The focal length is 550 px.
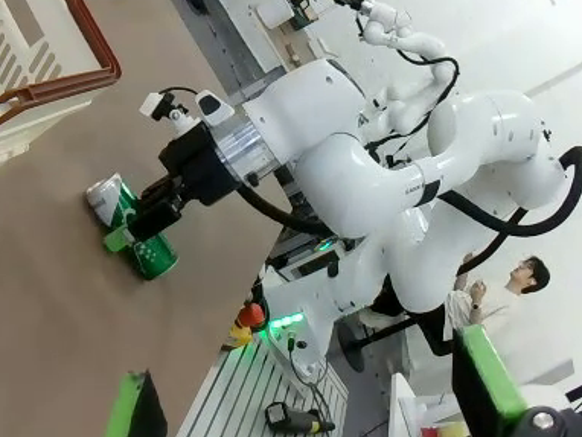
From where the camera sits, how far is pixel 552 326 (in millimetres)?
3426

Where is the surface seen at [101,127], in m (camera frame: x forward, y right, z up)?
(0.737, -0.267, 0.127)

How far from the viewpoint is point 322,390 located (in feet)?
4.169

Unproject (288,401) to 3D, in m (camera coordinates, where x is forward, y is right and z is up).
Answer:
(1.112, -0.004, -0.383)

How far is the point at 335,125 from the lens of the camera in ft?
2.057

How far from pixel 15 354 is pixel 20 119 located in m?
0.235

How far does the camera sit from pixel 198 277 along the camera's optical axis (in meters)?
0.800

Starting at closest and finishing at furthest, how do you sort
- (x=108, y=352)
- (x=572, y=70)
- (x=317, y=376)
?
(x=108, y=352) < (x=317, y=376) < (x=572, y=70)

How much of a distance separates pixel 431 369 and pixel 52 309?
373.2 cm

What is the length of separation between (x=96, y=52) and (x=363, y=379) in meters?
3.446

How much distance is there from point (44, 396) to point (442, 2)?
4.385 meters

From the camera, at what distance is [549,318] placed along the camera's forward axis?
138.23 inches

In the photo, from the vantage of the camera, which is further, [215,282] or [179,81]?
[179,81]

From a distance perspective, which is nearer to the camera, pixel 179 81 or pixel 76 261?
pixel 76 261

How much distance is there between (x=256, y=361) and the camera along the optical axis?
108.3 centimetres

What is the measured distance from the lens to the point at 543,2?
384.1cm

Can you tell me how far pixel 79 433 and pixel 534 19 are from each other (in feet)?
14.554

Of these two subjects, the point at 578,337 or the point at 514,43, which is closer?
the point at 578,337

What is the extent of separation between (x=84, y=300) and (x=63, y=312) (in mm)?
39

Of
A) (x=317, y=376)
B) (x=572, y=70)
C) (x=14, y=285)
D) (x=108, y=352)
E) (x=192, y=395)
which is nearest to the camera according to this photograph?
(x=14, y=285)

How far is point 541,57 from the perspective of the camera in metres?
4.004

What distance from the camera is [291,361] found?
115.8cm

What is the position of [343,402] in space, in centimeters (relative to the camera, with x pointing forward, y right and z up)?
(135.4, 13.5, -47.2)
